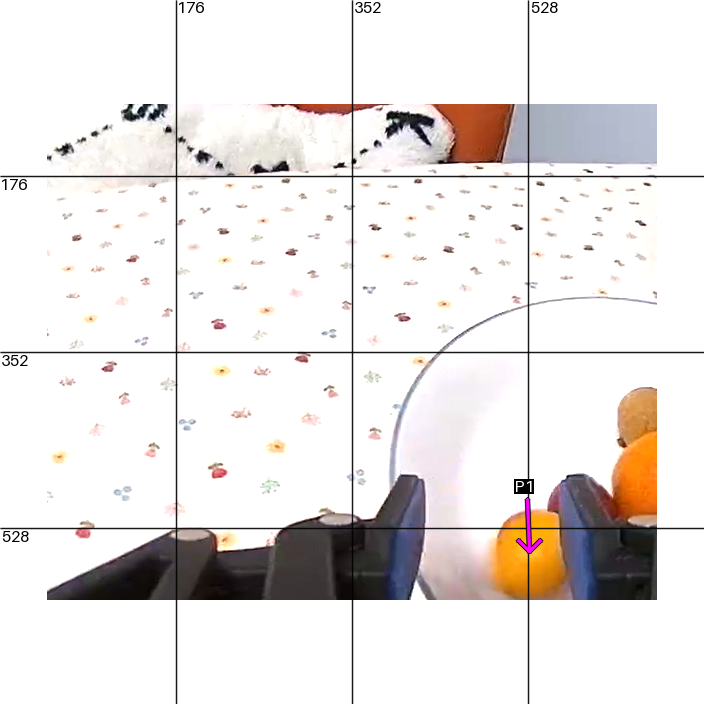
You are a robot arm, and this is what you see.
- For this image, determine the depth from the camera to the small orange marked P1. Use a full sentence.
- Relative to the camera, the small orange marked P1 sits at a depth of 201 mm.
